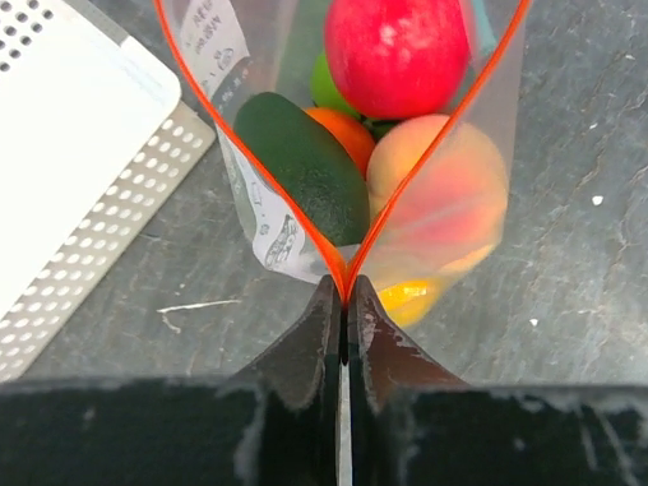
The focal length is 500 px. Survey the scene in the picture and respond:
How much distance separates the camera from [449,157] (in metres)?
0.225

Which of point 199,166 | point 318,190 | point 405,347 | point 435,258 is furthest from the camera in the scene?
point 199,166

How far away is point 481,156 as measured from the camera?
22.5 centimetres

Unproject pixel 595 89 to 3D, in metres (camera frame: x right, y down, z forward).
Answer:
(0.200, -0.113, 0.349)

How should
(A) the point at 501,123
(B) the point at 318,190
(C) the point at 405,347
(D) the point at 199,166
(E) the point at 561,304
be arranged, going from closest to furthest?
(C) the point at 405,347 < (B) the point at 318,190 < (E) the point at 561,304 < (A) the point at 501,123 < (D) the point at 199,166

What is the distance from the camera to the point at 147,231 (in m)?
0.416

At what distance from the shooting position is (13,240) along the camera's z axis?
1.442ft

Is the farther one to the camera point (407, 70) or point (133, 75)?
point (133, 75)

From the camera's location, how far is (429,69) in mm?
229

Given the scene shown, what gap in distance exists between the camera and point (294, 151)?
0.728 feet

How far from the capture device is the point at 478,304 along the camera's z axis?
0.352m

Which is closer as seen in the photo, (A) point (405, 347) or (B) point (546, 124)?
(A) point (405, 347)

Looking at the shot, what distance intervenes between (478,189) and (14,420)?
21.8cm

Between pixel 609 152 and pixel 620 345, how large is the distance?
13.5 cm

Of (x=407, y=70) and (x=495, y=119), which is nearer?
(x=407, y=70)

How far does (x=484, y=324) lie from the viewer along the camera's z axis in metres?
0.350

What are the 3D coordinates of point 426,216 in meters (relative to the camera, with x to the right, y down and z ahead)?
(0.048, -0.013, 0.229)

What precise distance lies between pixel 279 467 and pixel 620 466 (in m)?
0.026

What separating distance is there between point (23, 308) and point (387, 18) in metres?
0.309

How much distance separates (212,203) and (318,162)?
8.09 inches

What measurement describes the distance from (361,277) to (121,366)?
1.088 ft

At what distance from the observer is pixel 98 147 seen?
1.415 ft

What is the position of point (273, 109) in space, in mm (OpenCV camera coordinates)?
(-24, -65, 239)
